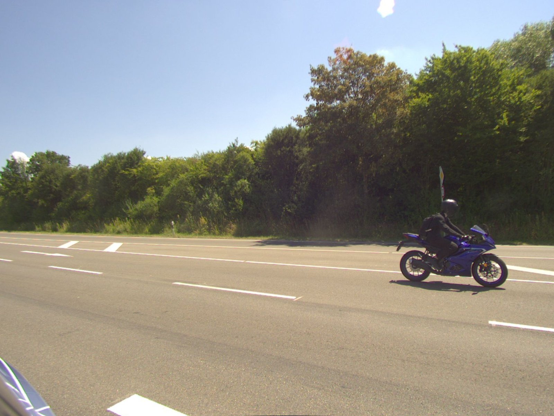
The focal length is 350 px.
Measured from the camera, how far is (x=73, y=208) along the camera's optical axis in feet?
132

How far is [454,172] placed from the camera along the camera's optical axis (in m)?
17.4

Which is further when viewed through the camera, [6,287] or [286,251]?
[286,251]

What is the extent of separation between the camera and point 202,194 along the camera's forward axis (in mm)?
29430

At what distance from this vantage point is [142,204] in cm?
3413

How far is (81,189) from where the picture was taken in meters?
39.9

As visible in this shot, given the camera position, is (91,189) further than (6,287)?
Yes

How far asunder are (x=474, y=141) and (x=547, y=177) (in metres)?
3.73

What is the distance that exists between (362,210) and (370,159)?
2.94m

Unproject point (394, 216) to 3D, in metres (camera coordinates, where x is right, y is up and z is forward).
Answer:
(6.58, -0.48, 19.08)

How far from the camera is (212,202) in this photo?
89.2 feet

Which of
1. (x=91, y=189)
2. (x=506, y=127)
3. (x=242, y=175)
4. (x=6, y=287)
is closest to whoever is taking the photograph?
(x=6, y=287)

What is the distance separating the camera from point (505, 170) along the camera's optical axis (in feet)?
53.4

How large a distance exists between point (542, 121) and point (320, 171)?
36.6ft

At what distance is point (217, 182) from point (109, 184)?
14394 mm

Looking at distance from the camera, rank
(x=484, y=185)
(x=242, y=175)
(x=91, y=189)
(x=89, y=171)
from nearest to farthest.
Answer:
(x=484, y=185) < (x=242, y=175) < (x=91, y=189) < (x=89, y=171)

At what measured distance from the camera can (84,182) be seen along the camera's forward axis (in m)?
40.0

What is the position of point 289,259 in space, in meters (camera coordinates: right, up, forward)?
(0.43, -1.63, 11.24)

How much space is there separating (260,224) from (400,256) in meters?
17.0

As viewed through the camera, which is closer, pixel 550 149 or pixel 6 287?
pixel 6 287

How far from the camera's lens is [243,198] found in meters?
25.5

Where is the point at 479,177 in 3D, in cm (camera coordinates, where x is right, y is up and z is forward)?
(992, 144, 1662)

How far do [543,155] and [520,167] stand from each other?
3.33 ft
